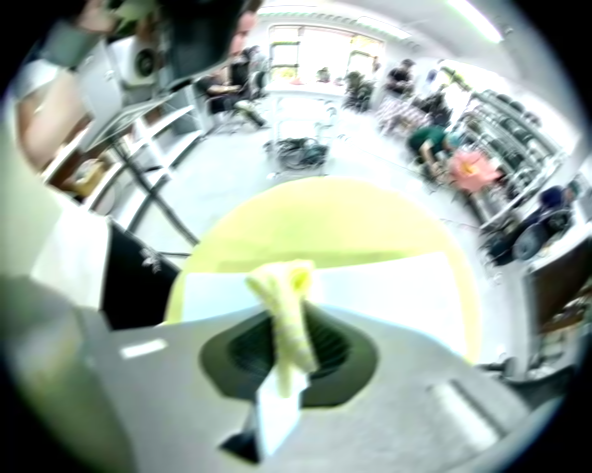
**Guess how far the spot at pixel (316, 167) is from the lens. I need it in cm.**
145.3 centimetres

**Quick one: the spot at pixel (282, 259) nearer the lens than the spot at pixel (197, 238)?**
yes

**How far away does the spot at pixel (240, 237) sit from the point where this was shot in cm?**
20.6 centimetres

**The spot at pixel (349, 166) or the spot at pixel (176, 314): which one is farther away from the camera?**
the spot at pixel (349, 166)

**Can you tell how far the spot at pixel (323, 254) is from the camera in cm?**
20.0 centimetres

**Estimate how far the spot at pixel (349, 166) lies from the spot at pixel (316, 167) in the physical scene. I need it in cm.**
43.1 centimetres

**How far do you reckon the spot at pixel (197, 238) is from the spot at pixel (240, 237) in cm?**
105.1 centimetres

